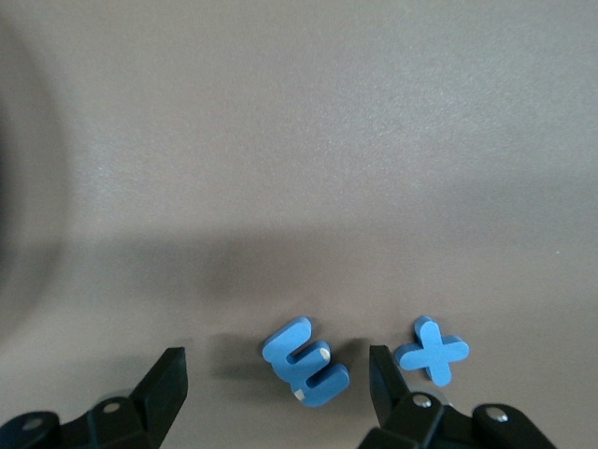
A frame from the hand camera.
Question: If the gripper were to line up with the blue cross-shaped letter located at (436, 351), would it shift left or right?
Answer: Right.

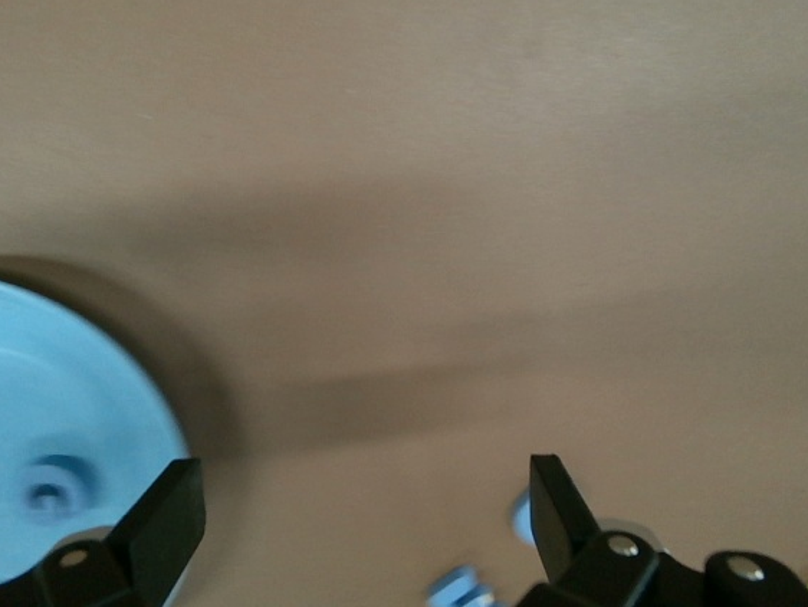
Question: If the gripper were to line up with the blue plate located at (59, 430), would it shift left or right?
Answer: Left.

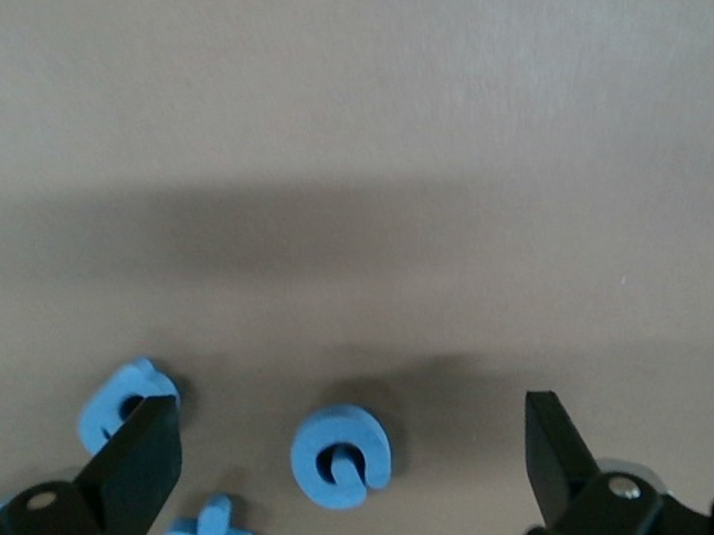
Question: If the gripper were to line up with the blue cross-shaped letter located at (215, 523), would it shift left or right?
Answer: Left.

